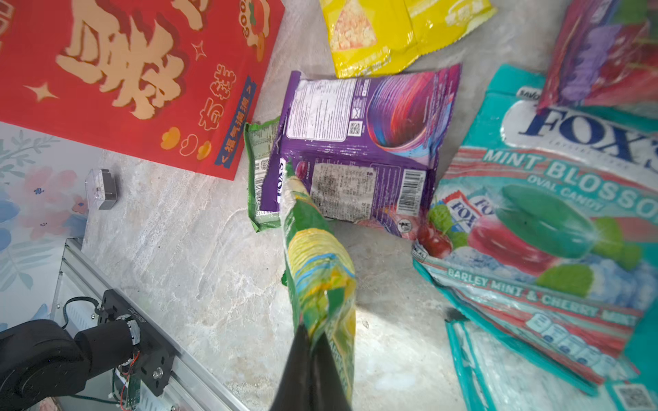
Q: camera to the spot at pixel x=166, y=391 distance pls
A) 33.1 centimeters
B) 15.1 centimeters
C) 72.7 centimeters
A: A
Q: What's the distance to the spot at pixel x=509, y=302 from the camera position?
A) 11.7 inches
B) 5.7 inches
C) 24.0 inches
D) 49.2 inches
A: B
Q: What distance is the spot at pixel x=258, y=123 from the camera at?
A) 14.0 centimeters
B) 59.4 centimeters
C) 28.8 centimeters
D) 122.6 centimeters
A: C
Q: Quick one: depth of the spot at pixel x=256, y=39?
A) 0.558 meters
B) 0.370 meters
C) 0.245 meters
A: C
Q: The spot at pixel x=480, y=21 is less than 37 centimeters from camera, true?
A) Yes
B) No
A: A
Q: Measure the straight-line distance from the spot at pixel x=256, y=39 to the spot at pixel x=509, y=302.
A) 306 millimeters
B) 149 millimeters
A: A
